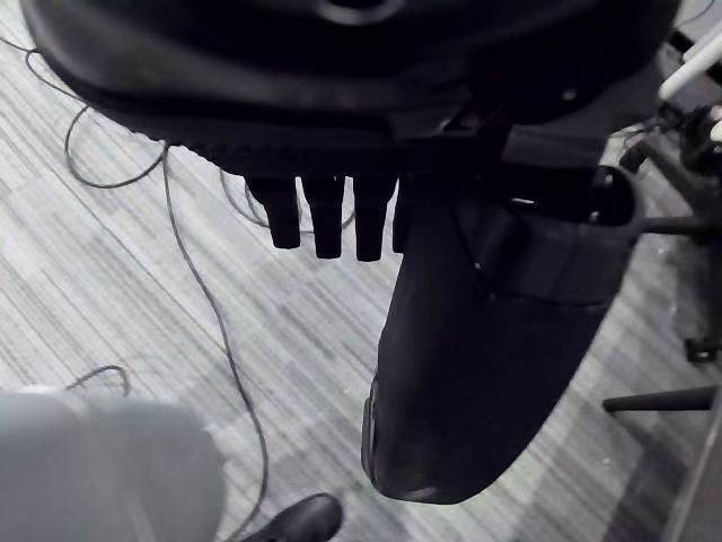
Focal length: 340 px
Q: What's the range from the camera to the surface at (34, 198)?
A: 64.3 centimetres
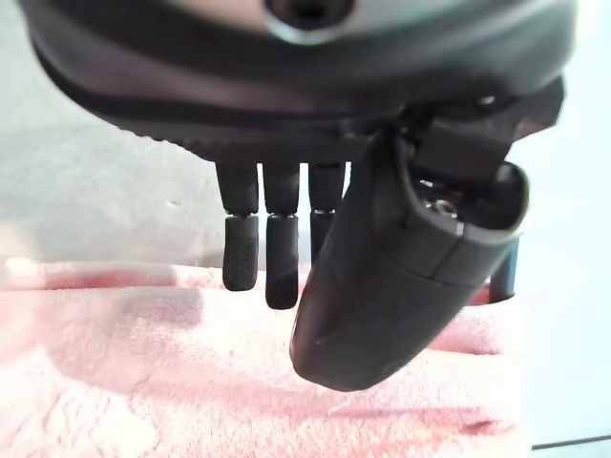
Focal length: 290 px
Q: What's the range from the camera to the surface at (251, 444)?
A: 18.2 centimetres
